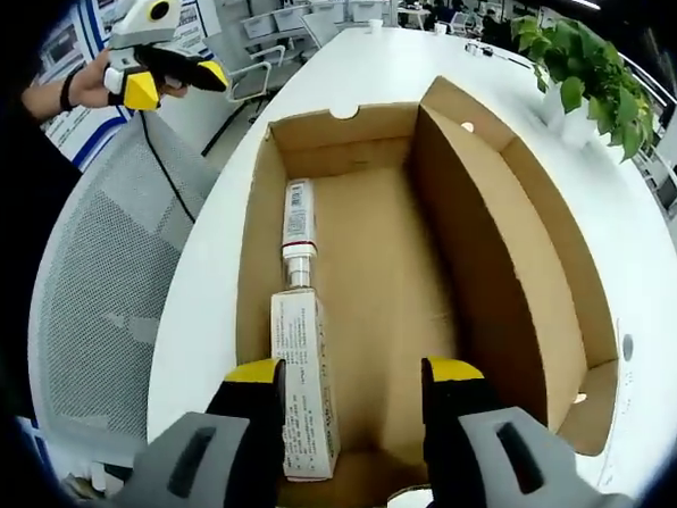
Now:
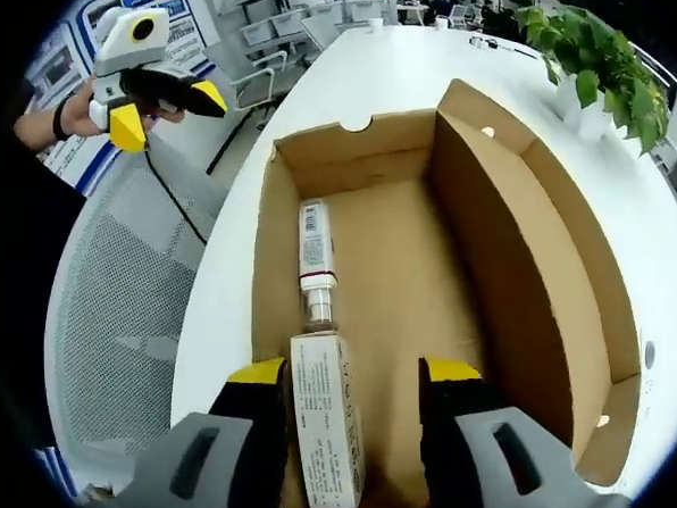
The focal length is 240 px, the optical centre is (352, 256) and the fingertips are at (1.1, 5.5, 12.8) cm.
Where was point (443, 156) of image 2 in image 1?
[423, 147]
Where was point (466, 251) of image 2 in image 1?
[441, 235]
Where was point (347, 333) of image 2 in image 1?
[324, 300]
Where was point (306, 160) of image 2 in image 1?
[296, 143]
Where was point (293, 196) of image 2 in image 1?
[282, 175]
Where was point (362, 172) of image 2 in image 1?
[348, 157]
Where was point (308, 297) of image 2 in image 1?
[289, 265]
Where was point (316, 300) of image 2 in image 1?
[296, 268]
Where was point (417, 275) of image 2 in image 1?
[393, 253]
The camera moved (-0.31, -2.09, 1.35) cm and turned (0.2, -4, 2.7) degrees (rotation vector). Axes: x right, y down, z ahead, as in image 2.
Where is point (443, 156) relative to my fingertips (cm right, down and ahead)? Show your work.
In image 1: (423, 147)
Lens distortion: too large to triangulate
Estimated depth ≈ 19.4 cm
Right of the camera ≈ 8.3 cm
Down from the camera ≈ -9.1 cm
Offset = (right, down, depth) - fingertips = (8.3, -9.1, 19.4) - (1.1, 5.5, 12.8) = (7.2, -14.6, 6.6) cm
Is that point where the fingertips would close? no
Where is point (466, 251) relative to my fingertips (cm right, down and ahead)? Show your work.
In image 1: (441, 235)
Lens distortion: too large to triangulate
Estimated depth ≈ 19.2 cm
Right of the camera ≈ 9.9 cm
Down from the camera ≈ -0.4 cm
Offset = (right, down, depth) - fingertips = (9.9, -0.4, 19.2) - (1.1, 5.5, 12.8) = (8.8, -5.9, 6.4) cm
Is that point where the fingertips would close? no
